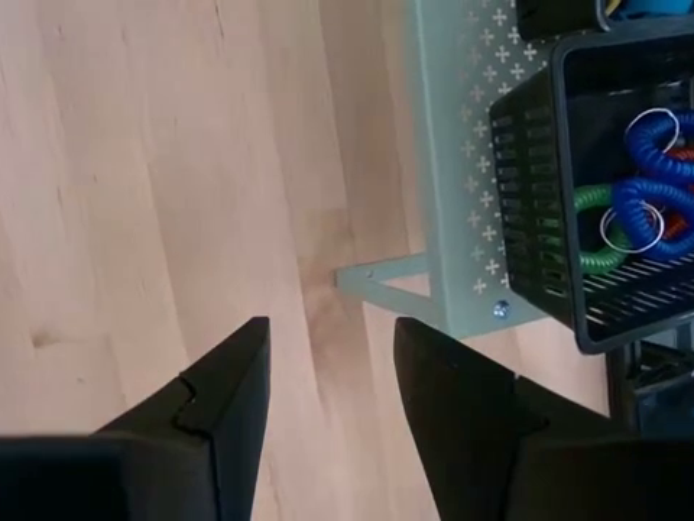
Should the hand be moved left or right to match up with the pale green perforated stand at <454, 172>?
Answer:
Right
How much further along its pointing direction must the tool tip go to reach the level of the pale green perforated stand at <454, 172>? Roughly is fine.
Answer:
Around 5 inches
